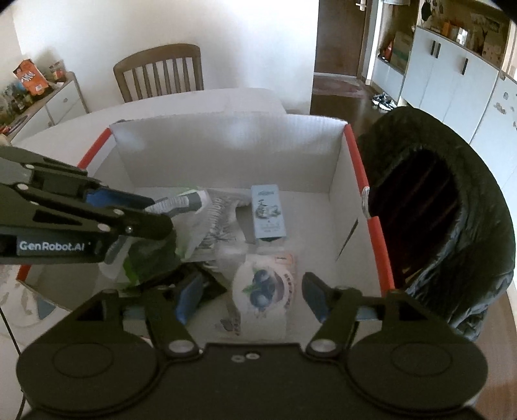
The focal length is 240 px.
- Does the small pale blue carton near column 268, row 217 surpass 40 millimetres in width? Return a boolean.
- False
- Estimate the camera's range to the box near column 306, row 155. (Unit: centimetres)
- Its depth is about 25.9 centimetres.
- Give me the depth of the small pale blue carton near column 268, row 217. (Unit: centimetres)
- Looks like 23.3 centimetres.
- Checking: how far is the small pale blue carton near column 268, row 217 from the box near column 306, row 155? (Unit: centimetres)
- About 8.7 centimetres apart.
